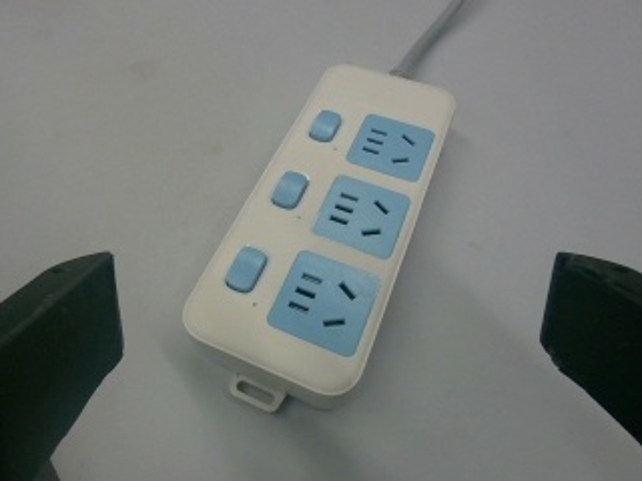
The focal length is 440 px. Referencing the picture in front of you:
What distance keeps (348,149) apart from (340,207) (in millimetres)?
33

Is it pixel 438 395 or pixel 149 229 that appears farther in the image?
pixel 149 229

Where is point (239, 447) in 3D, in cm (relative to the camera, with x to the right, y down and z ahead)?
(-3.1, 7.8, 16.2)

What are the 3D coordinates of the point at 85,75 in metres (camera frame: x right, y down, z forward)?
(-0.150, -0.105, 0.266)

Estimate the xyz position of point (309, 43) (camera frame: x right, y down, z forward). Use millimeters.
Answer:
(-8, -130, 287)

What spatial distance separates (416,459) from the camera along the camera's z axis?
16.2 cm

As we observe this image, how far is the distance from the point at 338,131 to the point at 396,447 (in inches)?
5.44

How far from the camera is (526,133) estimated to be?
250mm

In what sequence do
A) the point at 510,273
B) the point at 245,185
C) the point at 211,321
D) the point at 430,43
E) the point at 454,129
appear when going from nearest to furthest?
the point at 211,321 < the point at 510,273 < the point at 245,185 < the point at 454,129 < the point at 430,43

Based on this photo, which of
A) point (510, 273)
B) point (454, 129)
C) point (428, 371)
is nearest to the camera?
point (428, 371)

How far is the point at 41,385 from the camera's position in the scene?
2.54 inches

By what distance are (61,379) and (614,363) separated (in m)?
0.096

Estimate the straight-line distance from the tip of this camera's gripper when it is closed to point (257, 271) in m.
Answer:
0.061

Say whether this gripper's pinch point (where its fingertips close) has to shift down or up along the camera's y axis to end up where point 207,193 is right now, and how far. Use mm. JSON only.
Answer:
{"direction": "up", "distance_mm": 31}

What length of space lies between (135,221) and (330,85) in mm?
120

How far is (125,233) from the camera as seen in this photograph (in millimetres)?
208

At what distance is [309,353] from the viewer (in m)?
0.153

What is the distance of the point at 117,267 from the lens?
19.8 centimetres

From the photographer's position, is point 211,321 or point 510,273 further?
point 510,273

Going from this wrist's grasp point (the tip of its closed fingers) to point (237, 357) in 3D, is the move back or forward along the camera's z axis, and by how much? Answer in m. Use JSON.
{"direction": "forward", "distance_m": 0.040}

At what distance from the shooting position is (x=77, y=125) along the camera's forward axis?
9.60 inches

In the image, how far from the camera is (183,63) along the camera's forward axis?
0.274m

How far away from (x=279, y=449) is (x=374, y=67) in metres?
0.224

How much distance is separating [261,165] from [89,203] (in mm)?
91

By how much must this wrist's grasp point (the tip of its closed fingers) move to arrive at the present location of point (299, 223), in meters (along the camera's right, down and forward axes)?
(-0.010, -0.013, 0.068)

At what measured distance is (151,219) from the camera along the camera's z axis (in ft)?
0.696

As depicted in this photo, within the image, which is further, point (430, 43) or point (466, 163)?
point (430, 43)
